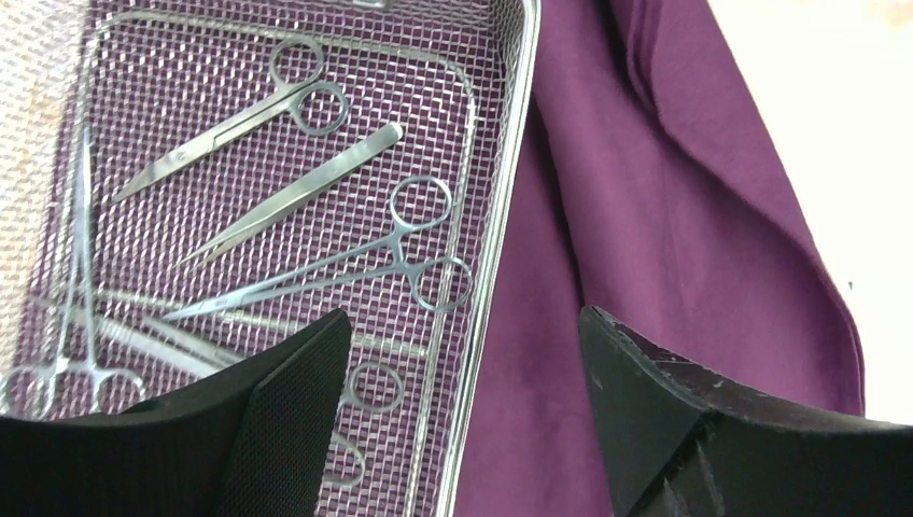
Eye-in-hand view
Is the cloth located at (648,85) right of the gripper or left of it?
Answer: Right
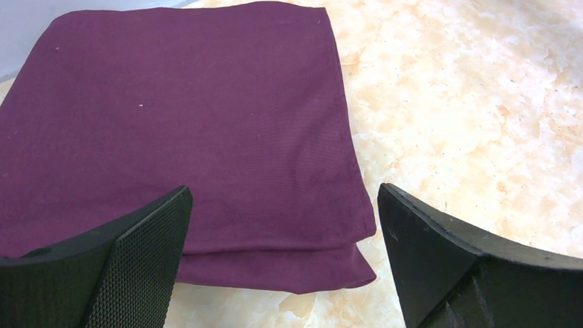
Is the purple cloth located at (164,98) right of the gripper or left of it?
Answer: Left
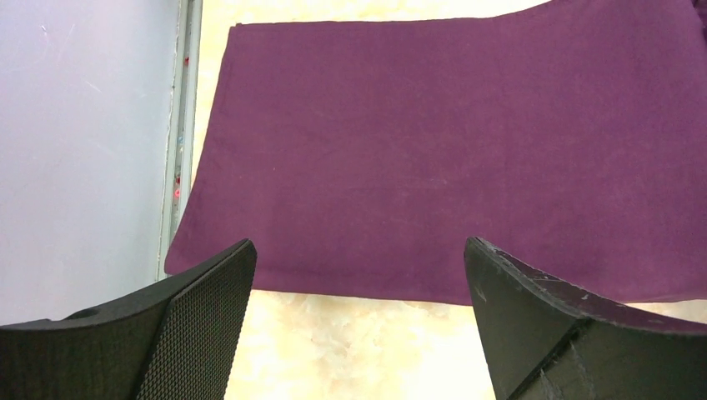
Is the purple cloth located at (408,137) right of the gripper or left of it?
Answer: Right
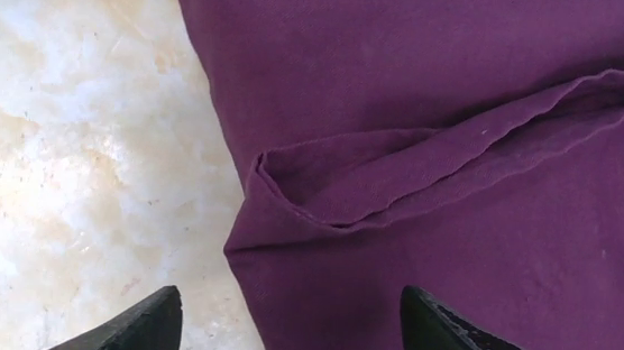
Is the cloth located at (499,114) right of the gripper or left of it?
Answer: Right
